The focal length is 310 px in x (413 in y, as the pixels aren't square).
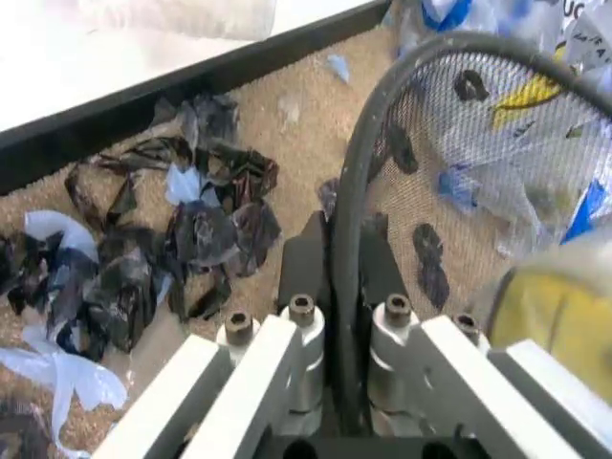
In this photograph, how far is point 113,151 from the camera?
1.069ft

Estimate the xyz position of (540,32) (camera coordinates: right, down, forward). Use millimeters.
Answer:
(401, -257, 525)

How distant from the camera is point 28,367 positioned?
0.794ft

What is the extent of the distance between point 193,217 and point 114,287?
0.302ft

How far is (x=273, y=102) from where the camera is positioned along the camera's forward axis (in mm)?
459

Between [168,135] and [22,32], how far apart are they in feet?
0.50

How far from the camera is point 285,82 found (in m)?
0.48

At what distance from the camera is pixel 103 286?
0.879 ft

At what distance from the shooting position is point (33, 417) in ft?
0.77

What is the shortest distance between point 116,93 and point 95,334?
0.17m

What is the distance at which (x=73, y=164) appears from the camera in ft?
0.99

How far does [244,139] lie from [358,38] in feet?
1.14

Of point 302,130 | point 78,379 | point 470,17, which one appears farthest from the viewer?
point 470,17

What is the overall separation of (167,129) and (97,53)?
0.10 m

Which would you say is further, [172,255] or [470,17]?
[470,17]

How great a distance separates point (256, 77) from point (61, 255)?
29.9 cm

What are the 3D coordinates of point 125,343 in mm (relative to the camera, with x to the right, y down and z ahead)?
(-155, 72, 266)

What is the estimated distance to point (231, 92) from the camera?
0.42 meters

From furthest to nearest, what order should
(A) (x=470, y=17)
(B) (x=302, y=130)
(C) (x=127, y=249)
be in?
(A) (x=470, y=17)
(B) (x=302, y=130)
(C) (x=127, y=249)

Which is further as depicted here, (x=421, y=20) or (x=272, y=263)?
(x=421, y=20)

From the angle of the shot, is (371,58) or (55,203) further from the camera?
(371,58)

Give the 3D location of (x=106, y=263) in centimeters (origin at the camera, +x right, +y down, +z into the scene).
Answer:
(-18.0, 2.1, 27.9)

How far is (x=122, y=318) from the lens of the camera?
270 millimetres
